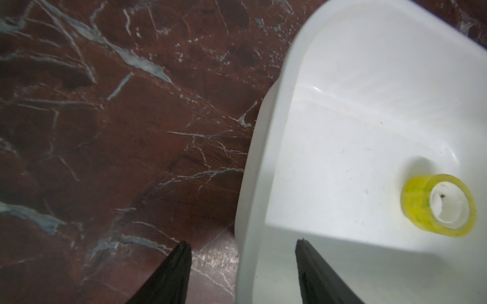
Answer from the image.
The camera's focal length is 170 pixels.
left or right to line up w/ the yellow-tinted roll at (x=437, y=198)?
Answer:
right
